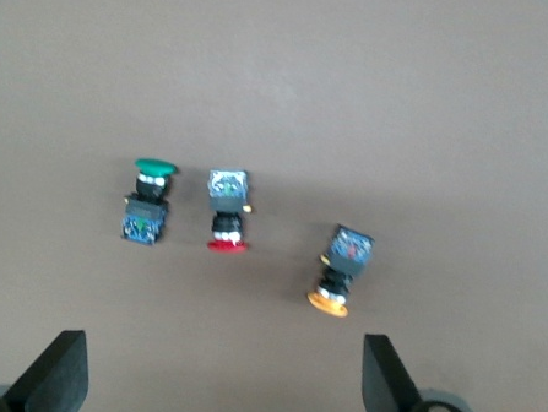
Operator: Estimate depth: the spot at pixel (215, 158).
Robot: 46 centimeters.
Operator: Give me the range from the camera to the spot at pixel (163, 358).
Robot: 50 centimeters.
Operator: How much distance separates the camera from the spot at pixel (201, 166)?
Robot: 47 centimeters.
